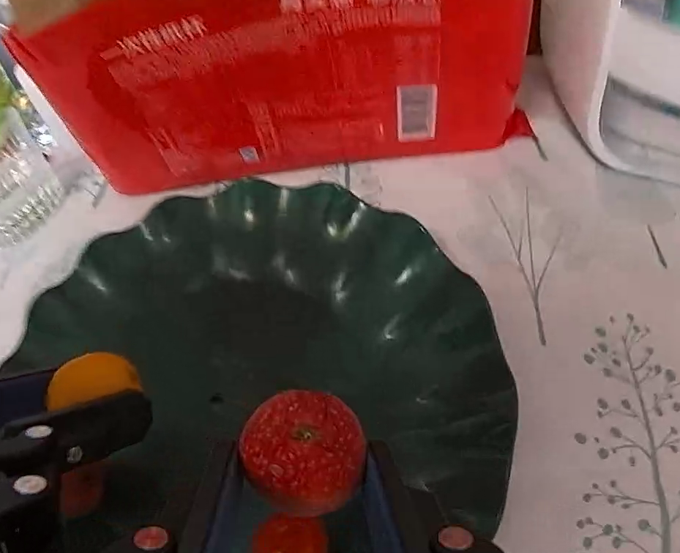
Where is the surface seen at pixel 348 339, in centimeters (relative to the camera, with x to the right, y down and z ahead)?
(0.4, 2.7, 19.2)

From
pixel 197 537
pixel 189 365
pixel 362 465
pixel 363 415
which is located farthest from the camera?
pixel 189 365

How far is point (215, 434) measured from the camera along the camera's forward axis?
0.173 meters

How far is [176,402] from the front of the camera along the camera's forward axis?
0.183m

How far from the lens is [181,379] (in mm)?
190

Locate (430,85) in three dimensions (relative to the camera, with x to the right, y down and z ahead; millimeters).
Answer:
(50, -104, 224)

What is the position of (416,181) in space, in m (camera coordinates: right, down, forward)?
(0.046, -0.057, 0.261)

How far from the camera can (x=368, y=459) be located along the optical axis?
0.108m

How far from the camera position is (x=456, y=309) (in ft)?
0.590

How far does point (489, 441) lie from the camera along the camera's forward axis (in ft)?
0.478

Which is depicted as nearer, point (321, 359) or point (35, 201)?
point (321, 359)

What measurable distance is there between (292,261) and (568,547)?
17.9 centimetres

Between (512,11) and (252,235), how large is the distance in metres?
0.180

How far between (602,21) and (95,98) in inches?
10.80

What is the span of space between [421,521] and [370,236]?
0.477 ft

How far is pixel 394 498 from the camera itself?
0.289 ft

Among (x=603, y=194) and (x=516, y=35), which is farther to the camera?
(x=603, y=194)

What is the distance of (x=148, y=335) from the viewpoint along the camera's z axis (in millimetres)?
205

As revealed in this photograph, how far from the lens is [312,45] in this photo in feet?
0.651

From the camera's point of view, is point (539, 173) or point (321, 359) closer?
point (321, 359)

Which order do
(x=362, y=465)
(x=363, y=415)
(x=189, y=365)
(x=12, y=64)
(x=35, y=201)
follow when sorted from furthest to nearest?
(x=12, y=64), (x=35, y=201), (x=189, y=365), (x=363, y=415), (x=362, y=465)

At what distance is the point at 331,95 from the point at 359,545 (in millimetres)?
213

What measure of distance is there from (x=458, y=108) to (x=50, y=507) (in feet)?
0.844
